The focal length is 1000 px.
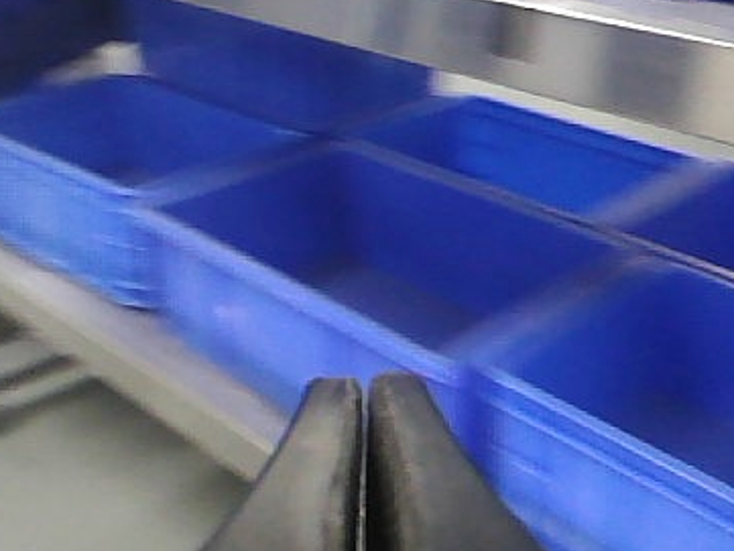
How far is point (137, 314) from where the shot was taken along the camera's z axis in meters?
1.326

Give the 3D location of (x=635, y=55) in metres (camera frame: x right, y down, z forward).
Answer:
(0.179, -0.147, 0.666)

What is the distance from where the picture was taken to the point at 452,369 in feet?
2.959

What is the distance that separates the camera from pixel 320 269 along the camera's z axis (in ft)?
4.688

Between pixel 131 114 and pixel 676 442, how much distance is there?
105.1 cm

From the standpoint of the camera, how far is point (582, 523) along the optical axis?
2.899ft

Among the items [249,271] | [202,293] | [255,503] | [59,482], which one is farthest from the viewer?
[59,482]

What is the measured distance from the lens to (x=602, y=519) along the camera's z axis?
86.2 cm

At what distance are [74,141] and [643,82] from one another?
46.94 inches

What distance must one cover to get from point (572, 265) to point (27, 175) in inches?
29.42

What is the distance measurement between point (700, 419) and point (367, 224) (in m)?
0.522

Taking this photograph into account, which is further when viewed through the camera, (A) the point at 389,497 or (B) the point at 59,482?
(B) the point at 59,482

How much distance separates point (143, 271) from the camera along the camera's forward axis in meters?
1.277

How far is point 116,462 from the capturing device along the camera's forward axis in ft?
5.686

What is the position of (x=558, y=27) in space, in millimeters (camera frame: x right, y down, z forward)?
(133, -174, 694)

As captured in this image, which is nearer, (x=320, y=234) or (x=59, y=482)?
(x=320, y=234)

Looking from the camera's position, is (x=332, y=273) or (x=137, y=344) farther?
(x=332, y=273)

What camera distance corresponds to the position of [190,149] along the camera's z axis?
1624 mm

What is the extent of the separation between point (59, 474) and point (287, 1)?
3.662 feet

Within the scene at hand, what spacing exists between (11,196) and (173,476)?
0.545 metres

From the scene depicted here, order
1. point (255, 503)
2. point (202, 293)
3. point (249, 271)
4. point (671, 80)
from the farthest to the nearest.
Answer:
point (202, 293)
point (249, 271)
point (671, 80)
point (255, 503)

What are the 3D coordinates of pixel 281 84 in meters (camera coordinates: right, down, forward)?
(-0.130, -0.287, 1.490)

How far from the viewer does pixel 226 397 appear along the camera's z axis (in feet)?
3.816
